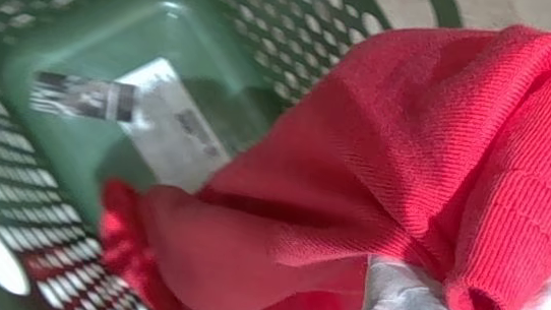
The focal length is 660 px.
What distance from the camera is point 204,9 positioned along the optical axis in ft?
2.29

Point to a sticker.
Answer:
[140,113]

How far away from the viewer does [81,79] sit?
0.69m

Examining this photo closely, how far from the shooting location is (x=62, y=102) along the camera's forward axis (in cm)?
68.4

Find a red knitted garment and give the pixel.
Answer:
(419, 179)

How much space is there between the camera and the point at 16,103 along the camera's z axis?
0.67m

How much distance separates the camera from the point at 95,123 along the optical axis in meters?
0.69
